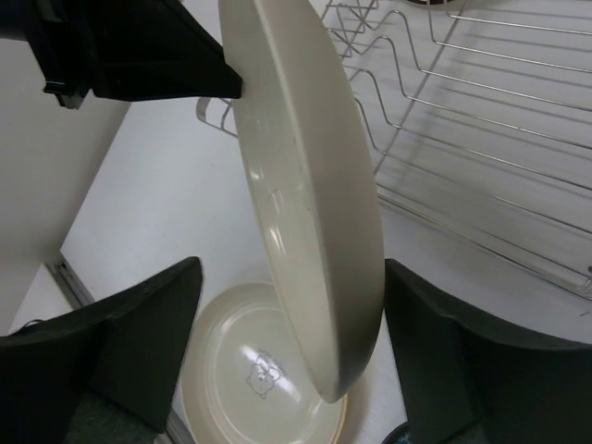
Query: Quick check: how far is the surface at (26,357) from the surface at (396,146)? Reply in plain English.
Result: That's roughly 369 mm.
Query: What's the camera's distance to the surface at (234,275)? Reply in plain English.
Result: Depth: 458 mm.
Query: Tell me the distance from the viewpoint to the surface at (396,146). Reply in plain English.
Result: Roughly 383 mm from the viewpoint.
